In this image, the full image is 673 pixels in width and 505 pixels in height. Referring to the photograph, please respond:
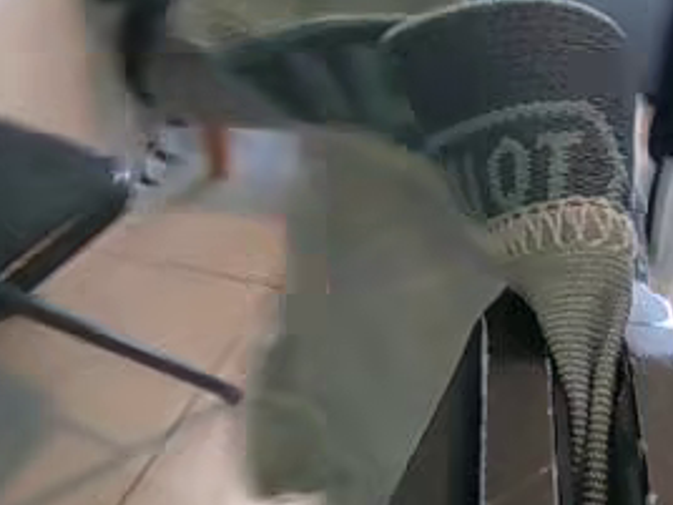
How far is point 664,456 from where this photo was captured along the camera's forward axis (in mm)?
72

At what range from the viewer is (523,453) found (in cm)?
7.8

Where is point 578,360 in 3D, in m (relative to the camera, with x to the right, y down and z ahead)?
(0.020, 0.009, 0.082)

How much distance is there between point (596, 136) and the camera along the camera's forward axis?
0.090 m

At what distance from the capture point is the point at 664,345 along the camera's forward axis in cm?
8.0

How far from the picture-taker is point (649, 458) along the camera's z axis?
0.072 m

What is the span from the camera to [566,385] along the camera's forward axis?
0.081 meters

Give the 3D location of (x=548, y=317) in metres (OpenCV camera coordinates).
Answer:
(0.018, 0.005, 0.085)

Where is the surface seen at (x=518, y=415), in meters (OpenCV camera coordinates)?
(0.014, 0.013, 0.081)

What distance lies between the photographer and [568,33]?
0.091m

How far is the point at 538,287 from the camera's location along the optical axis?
87 millimetres

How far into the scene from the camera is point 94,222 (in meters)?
1.093
